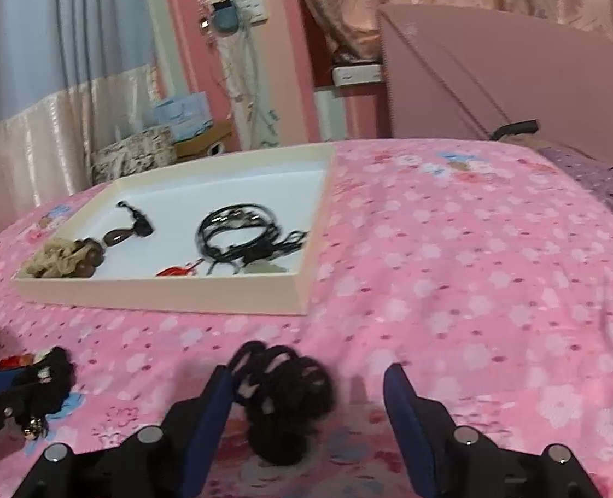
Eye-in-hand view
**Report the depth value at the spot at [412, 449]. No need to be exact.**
About 7 cm

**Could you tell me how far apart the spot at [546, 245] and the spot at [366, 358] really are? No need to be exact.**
About 18 cm

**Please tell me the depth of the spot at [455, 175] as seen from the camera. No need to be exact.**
About 33 cm

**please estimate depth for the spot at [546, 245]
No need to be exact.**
About 22 cm

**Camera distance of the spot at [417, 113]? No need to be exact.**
About 89 cm

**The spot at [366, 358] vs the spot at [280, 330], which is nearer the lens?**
The spot at [366, 358]

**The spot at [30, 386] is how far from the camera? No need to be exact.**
About 15 cm

